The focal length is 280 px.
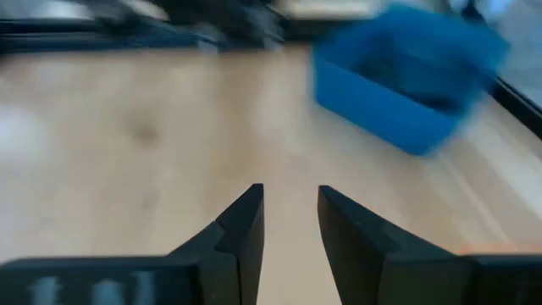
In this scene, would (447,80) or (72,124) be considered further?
(447,80)

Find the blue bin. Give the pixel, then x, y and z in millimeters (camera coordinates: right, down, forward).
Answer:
(406, 80), at (208, -108, 413)

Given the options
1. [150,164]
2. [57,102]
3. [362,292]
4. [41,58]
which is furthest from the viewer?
[41,58]

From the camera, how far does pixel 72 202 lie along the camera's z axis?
25.4 centimetres

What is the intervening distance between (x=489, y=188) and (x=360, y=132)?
14.8cm

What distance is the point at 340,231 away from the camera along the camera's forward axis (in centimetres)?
8.5

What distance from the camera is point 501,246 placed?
0.823 feet

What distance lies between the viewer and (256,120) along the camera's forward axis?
0.343 meters

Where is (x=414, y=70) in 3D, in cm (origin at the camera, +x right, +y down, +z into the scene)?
(23.0, -12.9, 43.2)

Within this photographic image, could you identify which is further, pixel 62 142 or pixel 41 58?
pixel 41 58

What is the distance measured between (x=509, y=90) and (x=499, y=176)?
0.530 ft

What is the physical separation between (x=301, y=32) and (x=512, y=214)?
38.2cm

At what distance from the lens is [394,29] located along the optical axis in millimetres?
451

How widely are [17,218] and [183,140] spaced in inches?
6.38

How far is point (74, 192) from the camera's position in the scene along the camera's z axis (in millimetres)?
262

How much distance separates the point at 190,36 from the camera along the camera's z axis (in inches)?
17.07

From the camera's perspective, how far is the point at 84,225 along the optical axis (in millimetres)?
241

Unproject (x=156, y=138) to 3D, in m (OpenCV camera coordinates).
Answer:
(-0.130, -0.016, 0.314)
